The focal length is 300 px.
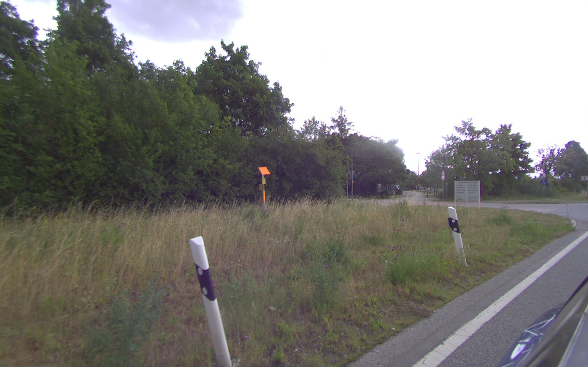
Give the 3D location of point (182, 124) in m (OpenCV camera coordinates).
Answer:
(-4.38, -2.20, 12.36)

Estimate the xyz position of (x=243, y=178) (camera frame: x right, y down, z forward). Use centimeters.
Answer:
(-220, -9, 1443)

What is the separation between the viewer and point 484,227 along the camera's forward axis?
10538mm

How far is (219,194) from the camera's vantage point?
44.7 ft

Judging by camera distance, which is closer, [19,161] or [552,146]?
[19,161]

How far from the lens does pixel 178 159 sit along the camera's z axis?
38.6 feet

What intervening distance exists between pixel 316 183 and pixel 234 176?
455 cm

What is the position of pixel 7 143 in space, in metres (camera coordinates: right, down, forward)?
(-8.34, -1.04, 8.96)

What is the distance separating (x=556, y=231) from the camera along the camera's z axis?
29.7ft

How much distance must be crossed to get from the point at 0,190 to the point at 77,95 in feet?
11.9

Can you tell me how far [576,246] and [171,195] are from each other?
494 inches

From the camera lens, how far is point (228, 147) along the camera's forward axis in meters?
14.3

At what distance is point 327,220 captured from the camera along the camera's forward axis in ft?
32.6

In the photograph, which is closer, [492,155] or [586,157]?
[492,155]

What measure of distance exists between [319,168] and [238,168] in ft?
15.1

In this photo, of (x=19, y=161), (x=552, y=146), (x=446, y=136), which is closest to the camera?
(x=19, y=161)

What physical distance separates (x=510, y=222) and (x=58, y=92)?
16557mm

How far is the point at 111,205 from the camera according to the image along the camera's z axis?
1116cm

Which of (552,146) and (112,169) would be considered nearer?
(112,169)

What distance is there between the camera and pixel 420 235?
29.2ft

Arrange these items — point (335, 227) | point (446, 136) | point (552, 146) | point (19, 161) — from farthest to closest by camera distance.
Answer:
point (552, 146) > point (446, 136) > point (19, 161) > point (335, 227)

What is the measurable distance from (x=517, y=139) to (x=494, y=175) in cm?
581

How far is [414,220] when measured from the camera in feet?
36.9
